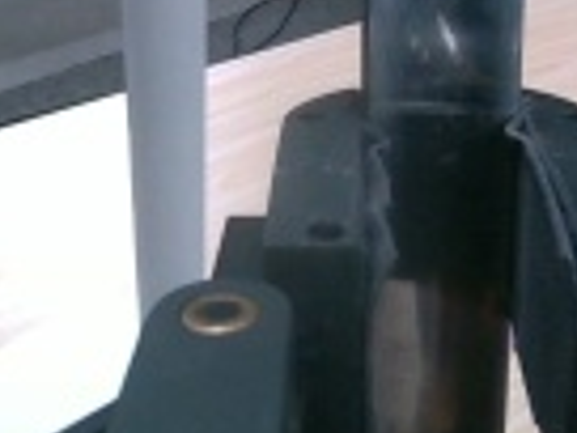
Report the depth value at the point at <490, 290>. approx. 9.5 cm
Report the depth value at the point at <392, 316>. approx. 9.6 cm
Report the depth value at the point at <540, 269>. approx. 8.5 cm
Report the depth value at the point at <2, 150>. approx. 50.5 cm
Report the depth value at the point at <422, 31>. approx. 9.1 cm
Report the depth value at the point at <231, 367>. approx. 6.7 cm
